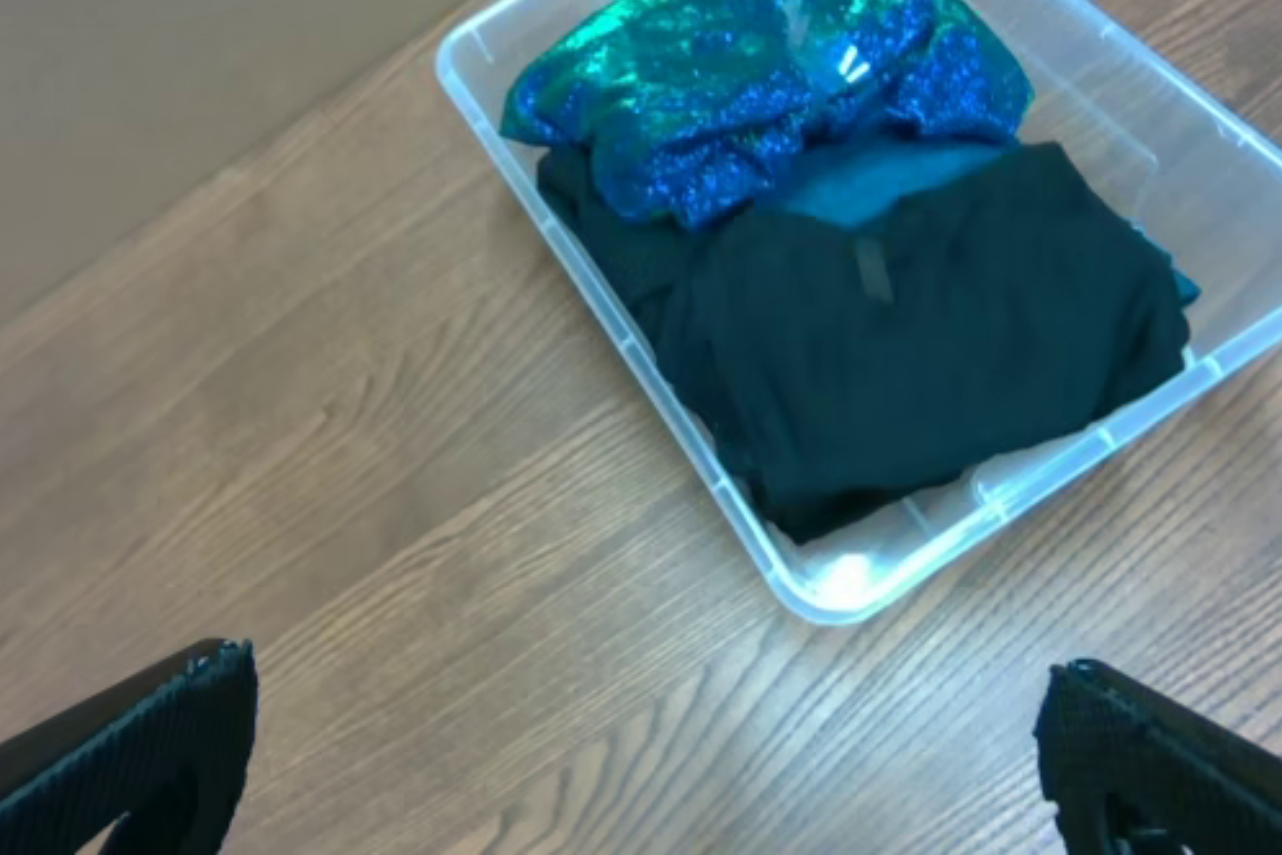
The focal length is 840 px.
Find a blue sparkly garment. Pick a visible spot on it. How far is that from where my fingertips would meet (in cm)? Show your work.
Where the fingertips would meet: pixel (646, 689), depth ≈ 9.5 cm
Blue sparkly garment: pixel (791, 39), depth ≈ 40.6 cm
Forward = object depth − fingertip depth = 40.6 − 9.5 = 31.1 cm
Right of the fingertips ≈ 6.8 cm
Down from the fingertips ≈ -20.6 cm
Straight-line distance = √(forward² + right² + down²) = √(31.1² + 6.8² + (-20.6)²) = 37.9 cm
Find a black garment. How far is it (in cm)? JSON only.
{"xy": [889, 351], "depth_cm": 34.9}
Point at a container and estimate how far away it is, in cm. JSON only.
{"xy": [1265, 235], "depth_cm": 36.2}
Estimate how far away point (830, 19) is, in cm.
40.1
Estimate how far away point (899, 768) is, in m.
0.41
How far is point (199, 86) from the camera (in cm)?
61.2
